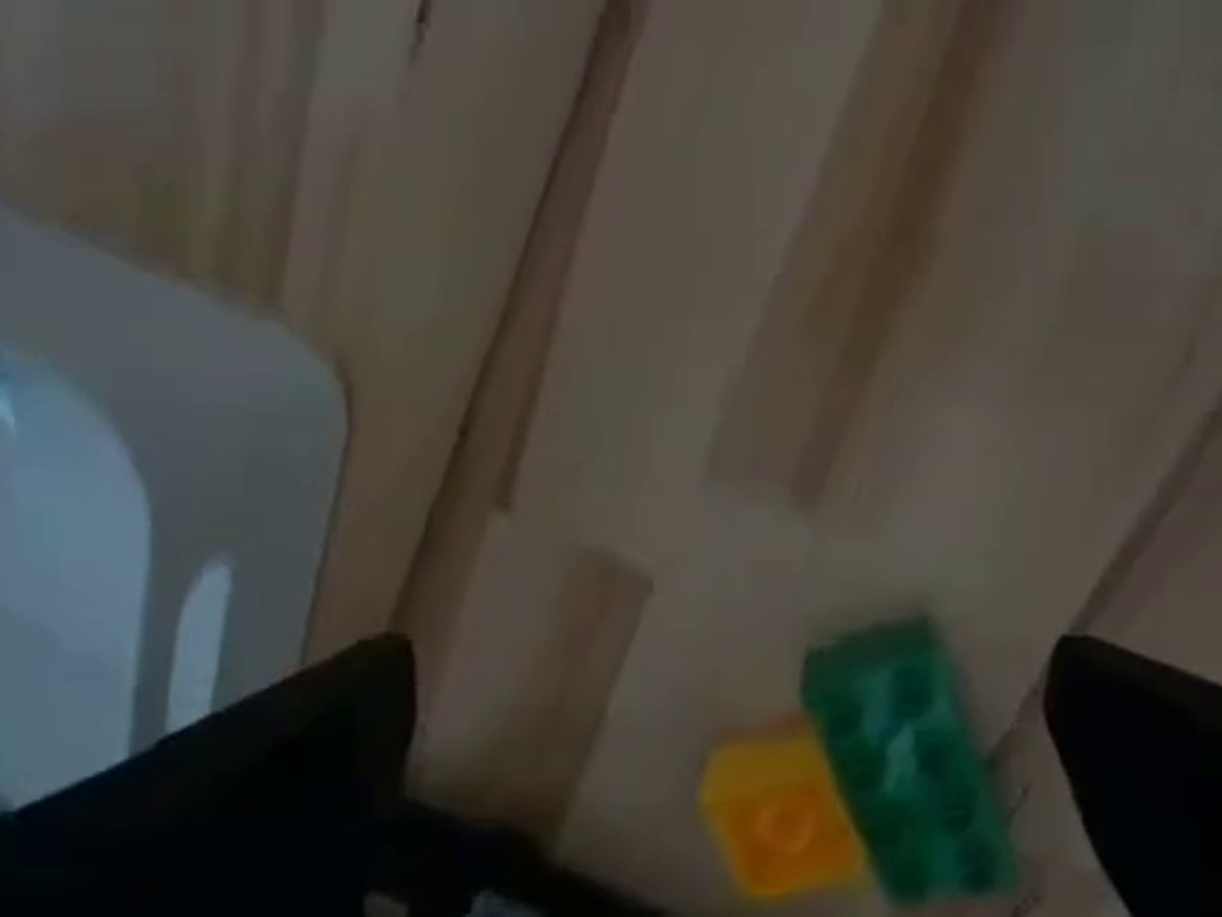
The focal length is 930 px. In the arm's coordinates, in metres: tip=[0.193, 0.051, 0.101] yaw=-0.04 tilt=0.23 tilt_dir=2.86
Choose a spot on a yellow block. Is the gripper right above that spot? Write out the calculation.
Yellow block: at (772, 798)
Spot straight below the gripper: (812, 467)
Offset right in the picture ≈ -0.005 m
Offset up in the picture ≈ -0.077 m
Picture right, in the arm's axes = (cos(yaw), sin(yaw)) = (cos(-0.04), sin(-0.04)) = (0.999, -0.040)
Picture up, in the arm's axes = (-sin(yaw), cos(yaw)) = (0.040, 0.999)
Move = offset right · picture right + offset up · picture up = -0.005 · (0.999, -0.040) + (-0.077) · (0.040, 0.999) = (-0.008, -0.077) m
Target = tip + move = (0.193, 0.051) + (-0.008, -0.077) = (0.185, -0.026) m
Length of the move = √((-0.008)² + (-0.077)²) = 0.077 m
Lined up (within 0.02 m)? 0.077 ≥ 0.02, so no
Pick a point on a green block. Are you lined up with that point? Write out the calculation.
Green block: at (877, 689)
Spot straight below the gripper: (812, 467)
Offset right in the picture ≈ 0.018 m
Offset up in the picture ≈ -0.047 m
Picture right, in the arm's axes = (cos(yaw), sin(yaw)) = (cos(-0.04), sin(-0.04)) = (0.999, -0.040)
Picture up, in the arm's axes = (-sin(yaw), cos(yaw)) = (0.040, 0.999)
Move = offset right · picture right + offset up · picture up = 0.018 · (0.999, -0.040) + (-0.047) · (0.040, 0.999) = (0.016, -0.048) m
Target = tip + move = (0.193, 0.051) + (0.016, -0.048) = (0.209, 0.003) m
Length of the move = √(0.016² + (-0.048)²) = 0.051 m
Lined up (within 0.02 m)? 0.051 ≥ 0.02, so no
